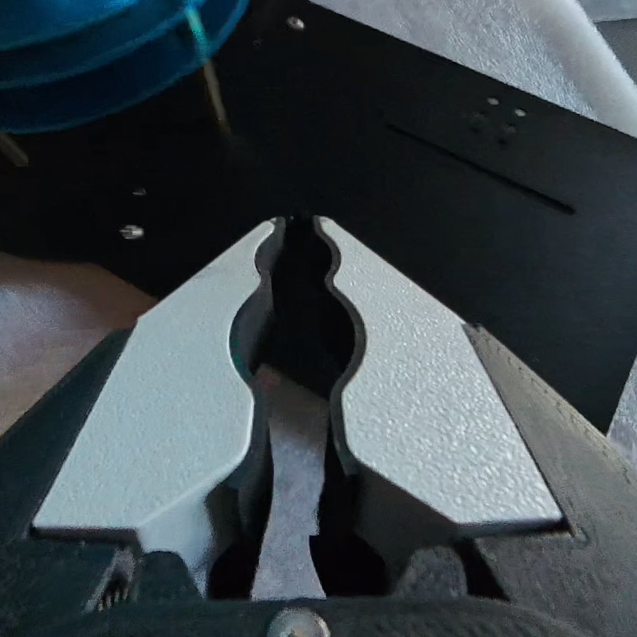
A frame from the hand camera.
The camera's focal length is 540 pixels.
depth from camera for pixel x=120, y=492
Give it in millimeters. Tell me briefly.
Along the camera's viewing axis, pixel x=120, y=492 is 70 mm out.
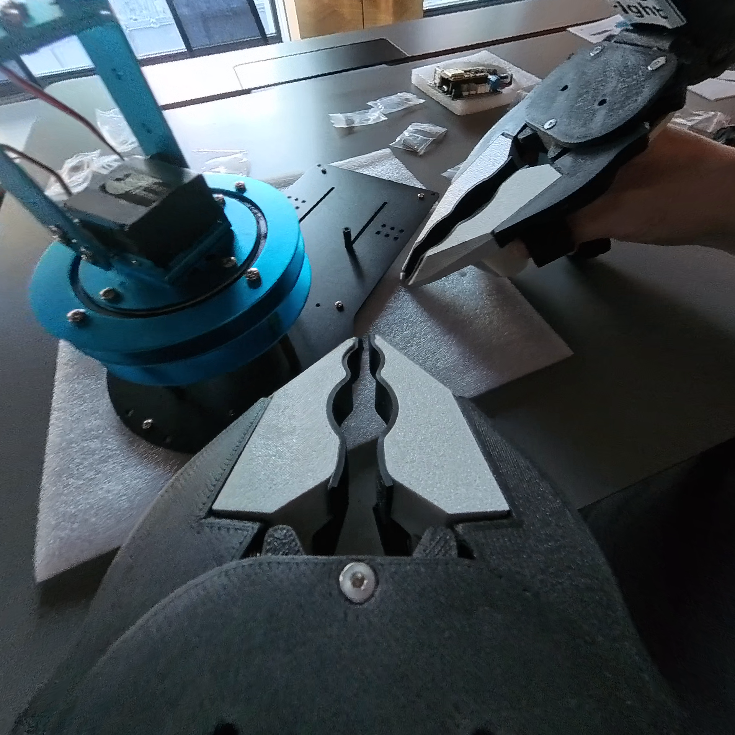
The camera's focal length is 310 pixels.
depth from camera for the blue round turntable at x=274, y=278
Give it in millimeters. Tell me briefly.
Along the camera's viewing axis, the blue round turntable at x=274, y=278 is 131 mm out.
